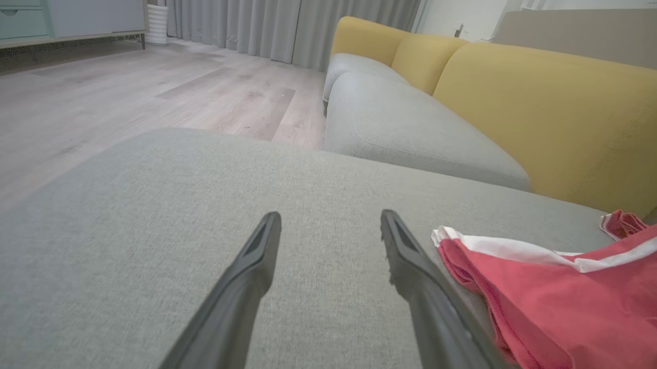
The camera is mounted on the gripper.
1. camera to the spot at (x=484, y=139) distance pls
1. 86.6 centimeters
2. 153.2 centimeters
1
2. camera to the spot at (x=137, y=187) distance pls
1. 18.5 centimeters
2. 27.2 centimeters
2
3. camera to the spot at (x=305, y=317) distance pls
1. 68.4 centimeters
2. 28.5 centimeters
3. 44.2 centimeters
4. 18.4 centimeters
4
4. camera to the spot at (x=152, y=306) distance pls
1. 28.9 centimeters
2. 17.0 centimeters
2
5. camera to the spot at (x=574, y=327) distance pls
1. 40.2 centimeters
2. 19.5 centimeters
2
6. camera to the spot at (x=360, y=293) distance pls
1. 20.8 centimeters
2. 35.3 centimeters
1
